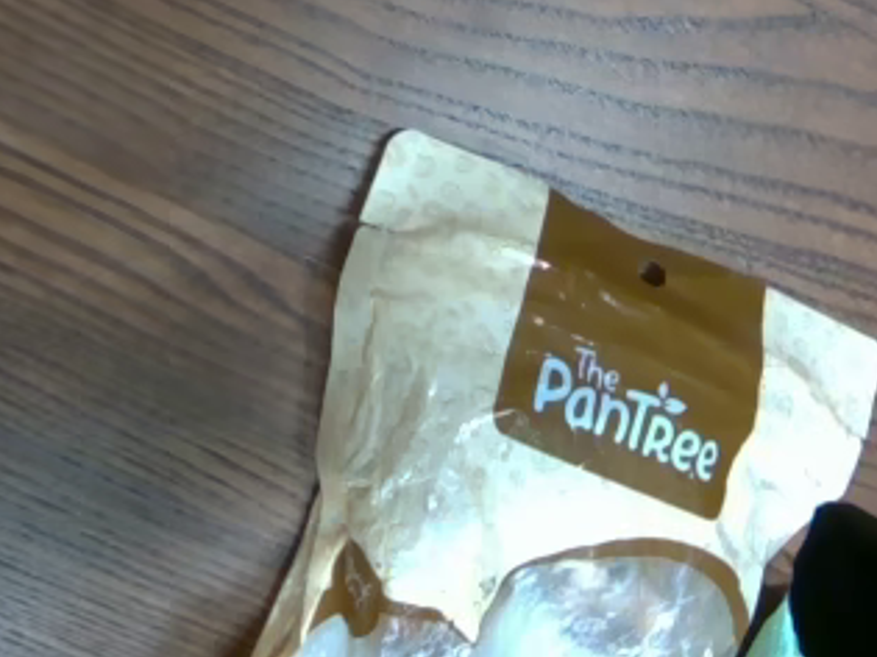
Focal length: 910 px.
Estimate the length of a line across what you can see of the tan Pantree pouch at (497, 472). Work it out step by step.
True span ≈ 12.3 cm
Opposite edges: (322, 426), (777, 546)
Span in the image = √((777 - 322)² + (546 - 426)²) = 471 px
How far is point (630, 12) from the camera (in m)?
0.239
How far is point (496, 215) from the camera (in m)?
0.228
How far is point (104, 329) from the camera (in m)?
0.233
